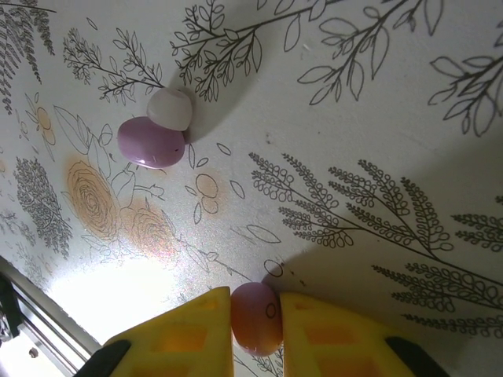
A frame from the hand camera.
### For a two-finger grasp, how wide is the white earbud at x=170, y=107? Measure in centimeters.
1.2 cm.

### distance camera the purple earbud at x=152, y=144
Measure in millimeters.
85 mm.

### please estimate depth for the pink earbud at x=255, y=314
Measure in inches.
3.4 in.

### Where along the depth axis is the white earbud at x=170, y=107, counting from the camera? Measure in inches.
3.2 in.

